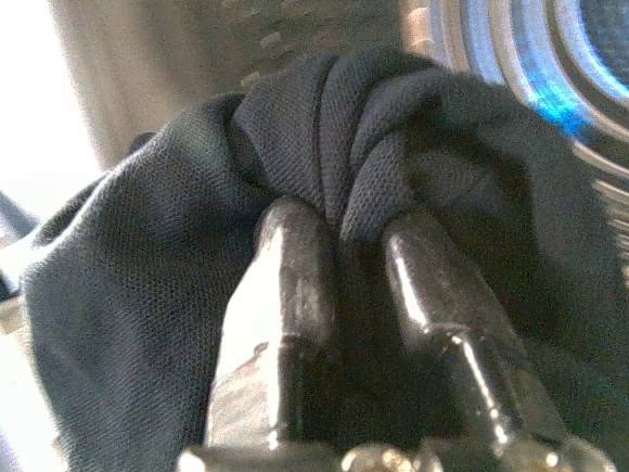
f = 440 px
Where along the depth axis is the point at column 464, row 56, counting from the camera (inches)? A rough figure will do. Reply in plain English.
Looks like 21 in.
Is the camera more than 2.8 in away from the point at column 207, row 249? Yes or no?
Yes
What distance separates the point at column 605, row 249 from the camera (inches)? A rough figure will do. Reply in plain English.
I'd estimate 3 in.
